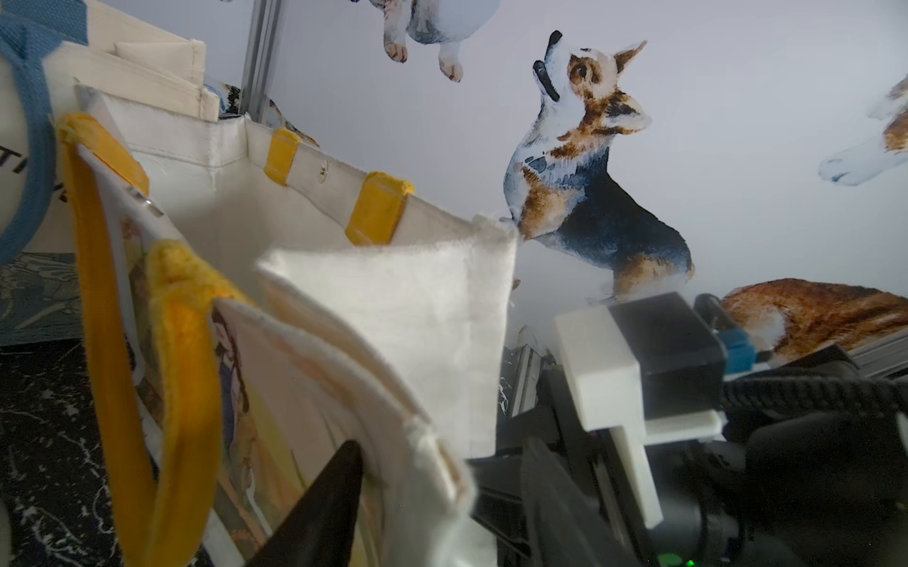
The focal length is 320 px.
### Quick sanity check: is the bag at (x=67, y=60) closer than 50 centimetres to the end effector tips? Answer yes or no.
Yes.

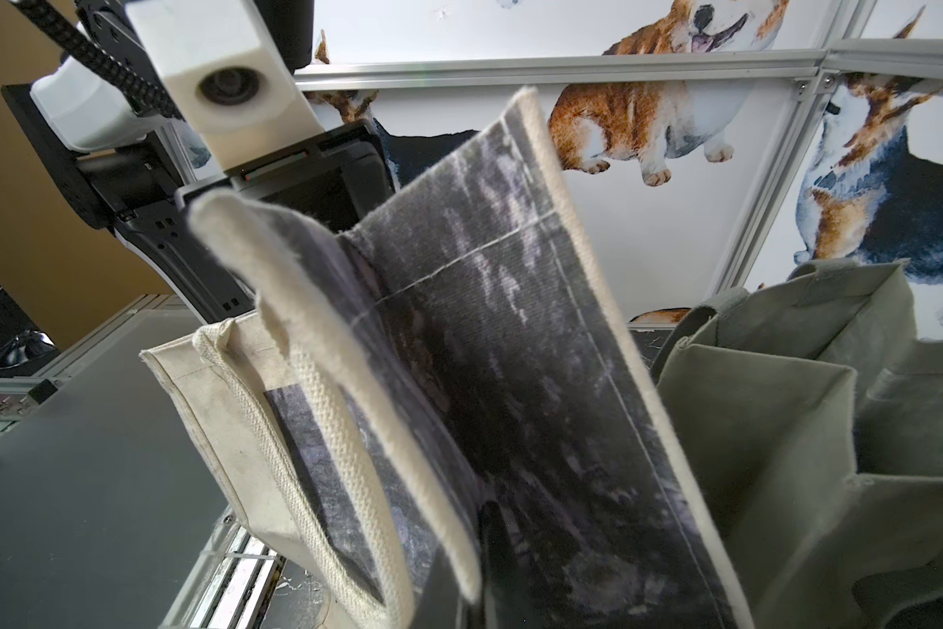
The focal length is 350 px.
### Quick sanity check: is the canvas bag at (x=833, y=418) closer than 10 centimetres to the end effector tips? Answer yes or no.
No.

